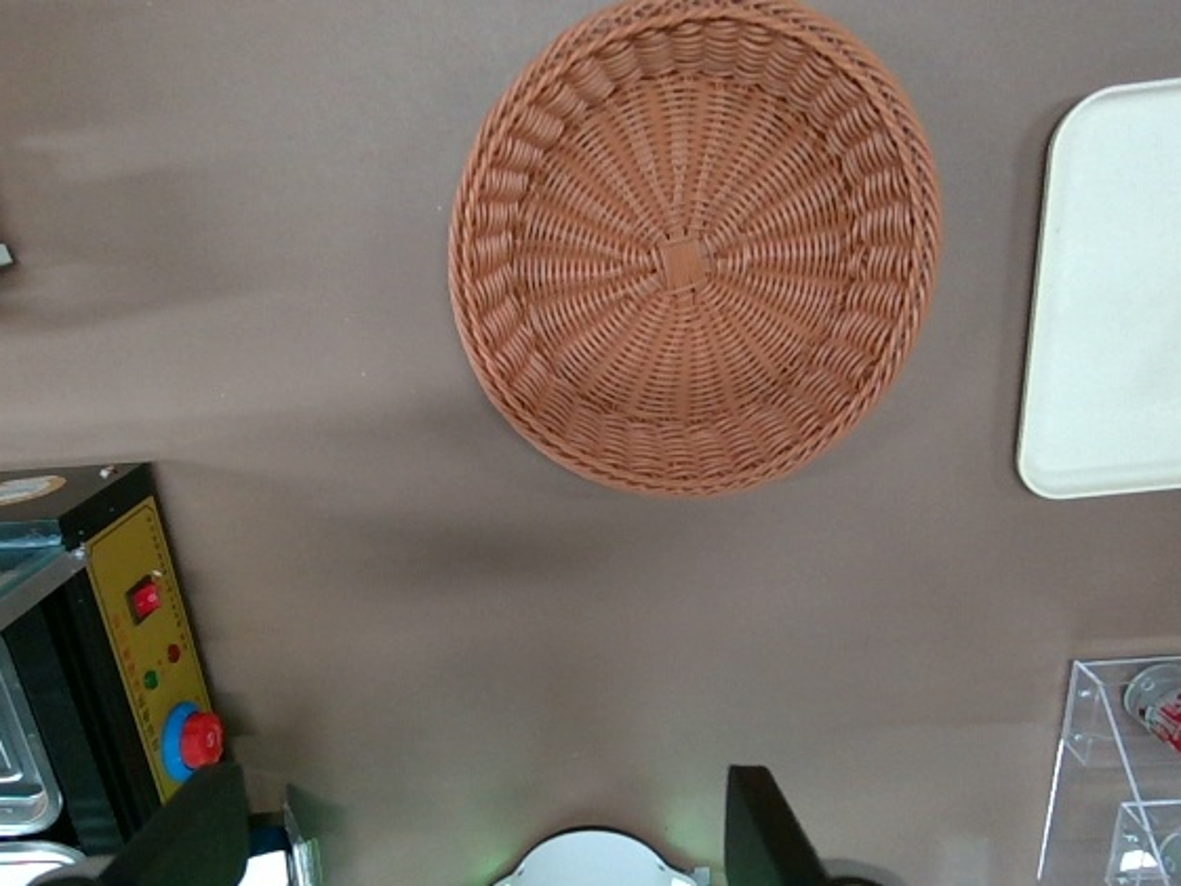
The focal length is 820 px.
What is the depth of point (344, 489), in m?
0.609
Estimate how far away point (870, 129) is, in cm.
46.9
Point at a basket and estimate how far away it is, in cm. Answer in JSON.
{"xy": [693, 243], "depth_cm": 52.4}
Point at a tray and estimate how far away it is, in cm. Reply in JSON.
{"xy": [1139, 295], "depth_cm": 53.8}
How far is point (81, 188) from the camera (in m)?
0.536
